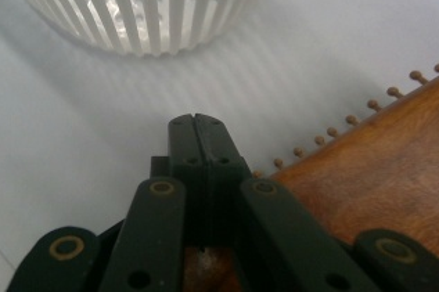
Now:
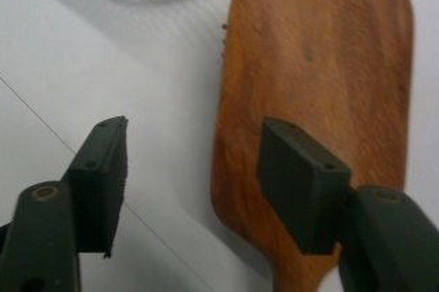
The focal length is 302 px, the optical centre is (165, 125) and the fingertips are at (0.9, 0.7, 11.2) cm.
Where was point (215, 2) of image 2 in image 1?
[230, 60]
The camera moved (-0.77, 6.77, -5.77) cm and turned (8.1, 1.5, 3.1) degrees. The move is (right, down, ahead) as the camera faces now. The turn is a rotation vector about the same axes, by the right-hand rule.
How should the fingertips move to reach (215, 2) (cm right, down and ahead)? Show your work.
Match in image 1: (230, 60)
Lens distortion: small
Corrected for the turn = (230, 60) rotated by (-8.1, -1.5, -3.1) degrees = (218, 101)
Shift in y = 101 − 2 = 99 px
Pixels from centre = 101 − 125 = -24 px
Depth = (focal length × move down − pixels from centre × move ahead) ÷ shift = (302 × 6.77 − (-24) × (-5.77)) ÷ 99 = (2044.54 − 138.48) ÷ 99 = 1906.06 ÷ 99 = 19.3 cm
Right of the camera = (x − centre x) × depth ÷ focal length = (215 − 165) × 19.3 ÷ 302 = 3.2 cm
Down from the camera = (y − centre y) × depth ÷ focal length = (2 − 125) × 19.3 ÷ 302 = -7.9 cm
Offset = (right, down, depth) − fingertips = (3.2, -7.9, 19.3) − (0.9, 0.7, 11.2) = (2.3, -8.6, 8.1) cm
Is that point where the fingertips would close? no
